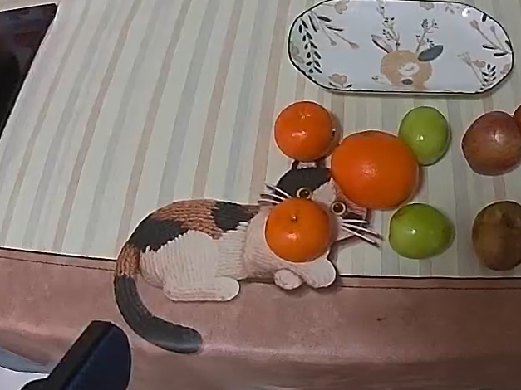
Which has the shorter real-world length, the green apple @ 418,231 or the patterned oval plate @ 349,43? Answer: The green apple
Toward the green apple in the image: is the patterned oval plate @ 349,43 moved up or down? Answer: Down
